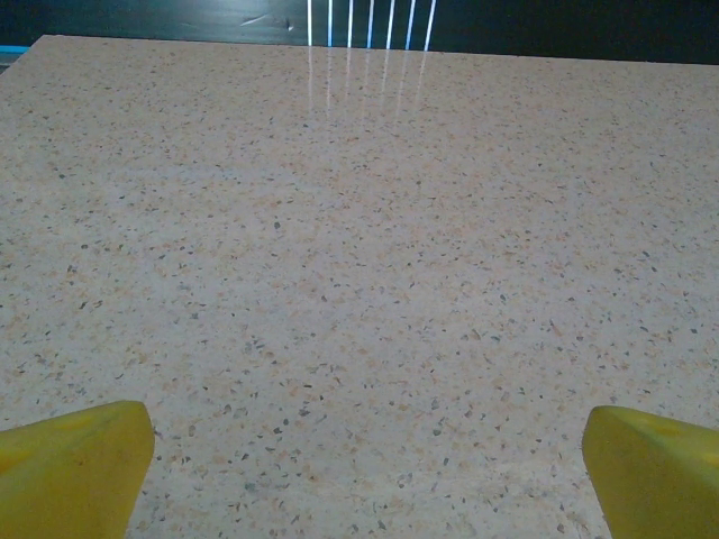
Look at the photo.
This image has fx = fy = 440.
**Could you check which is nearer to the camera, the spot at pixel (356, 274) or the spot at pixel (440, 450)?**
The spot at pixel (440, 450)

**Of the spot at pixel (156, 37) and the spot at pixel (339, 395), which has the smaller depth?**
The spot at pixel (339, 395)

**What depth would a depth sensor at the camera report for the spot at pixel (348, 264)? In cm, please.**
About 22.9 centimeters

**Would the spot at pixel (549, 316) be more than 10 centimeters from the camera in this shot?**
Yes

